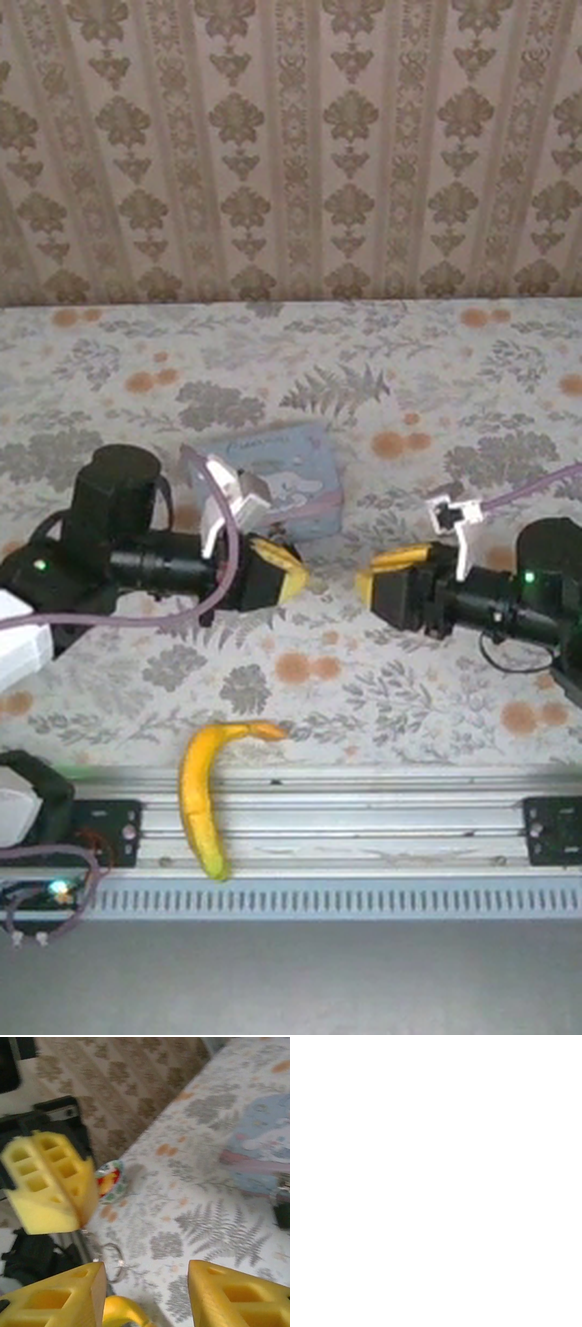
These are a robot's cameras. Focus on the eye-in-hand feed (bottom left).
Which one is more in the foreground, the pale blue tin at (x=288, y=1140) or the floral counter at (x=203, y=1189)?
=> The pale blue tin, it seems.
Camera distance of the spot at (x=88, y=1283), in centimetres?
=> 7.2 centimetres.
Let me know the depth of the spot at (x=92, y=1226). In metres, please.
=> Maybe 0.565 metres.
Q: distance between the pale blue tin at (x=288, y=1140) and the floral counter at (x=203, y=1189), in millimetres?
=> I'd say 167 millimetres.
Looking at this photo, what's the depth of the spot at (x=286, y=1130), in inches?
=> 11.2 inches from the camera.
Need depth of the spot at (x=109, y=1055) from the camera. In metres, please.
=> Its depth is about 0.670 metres.
